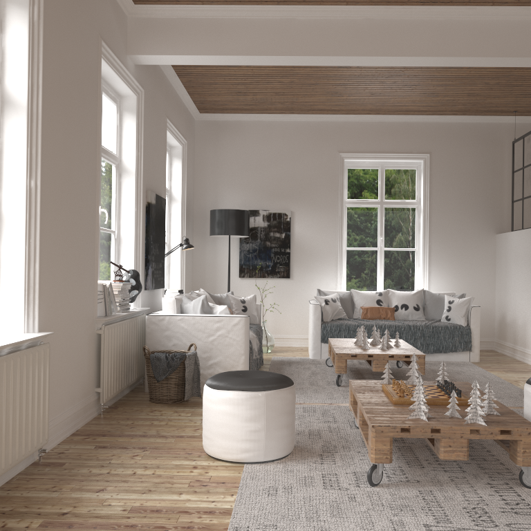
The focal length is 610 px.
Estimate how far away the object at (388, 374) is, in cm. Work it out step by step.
Opposite edges: (389, 362), (382, 383)
Real size ≈ 14.0 cm
Apparent size = sqrt((389 - 382)^2 + (383 - 362)^2) = 22 px
Depth = focal length * real size / apparent size = 610 * 14.0 / 22 = 388.2 cm
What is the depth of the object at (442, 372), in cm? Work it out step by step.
Opposite edges: (442, 360), (447, 381)
Real size ≈ 13.6 cm
Apparent size = sqrt((447 - 442)^2 + (381 - 360)^2) = 22 px
Depth = focal length * real size / apparent size = 610 * 13.6 / 22 = 377.1 cm
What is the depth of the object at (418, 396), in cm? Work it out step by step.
Opposite edges: (417, 384), (417, 408)
Real size ≈ 12.6 cm
Apparent size = 408 - 384 = 24 px
Depth = focal length * real size / apparent size = 610 * 12.6 / 24 = 320.2 cm
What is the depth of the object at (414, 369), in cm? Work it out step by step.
Opposite edges: (417, 357), (409, 384)
Real size ≈ 18.0 cm
Apparent size = sqrt((417 - 409)^2 + (384 - 357)^2) = 28 px
Depth = focal length * real size / apparent size = 610 * 18.0 / 28 = 392.1 cm
